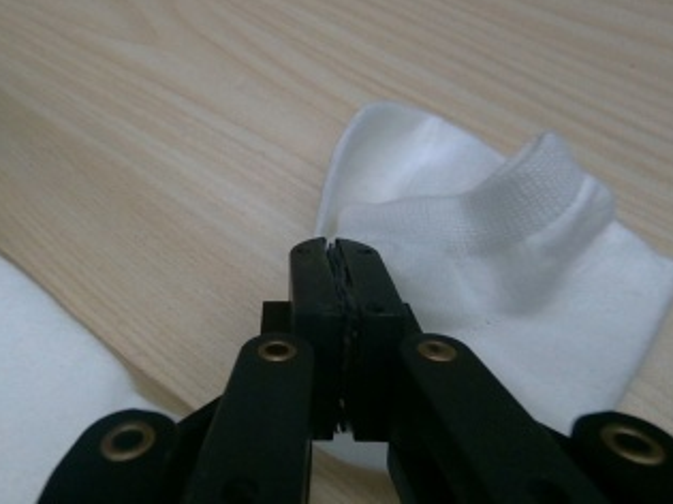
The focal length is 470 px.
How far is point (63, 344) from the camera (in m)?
0.126
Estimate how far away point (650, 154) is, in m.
0.151
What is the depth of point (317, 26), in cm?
18.0
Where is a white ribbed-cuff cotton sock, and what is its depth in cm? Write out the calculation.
Pixel: (488, 257)
Edges: (351, 124), (644, 353)
Size in the image = √((644 - 351)² + (353 - 124)²) = 372 px
Actual size ≈ 10.2 cm
Depth = focal length × actual size / size in the image = 470 × 10.2 / 372 = 12.9 cm
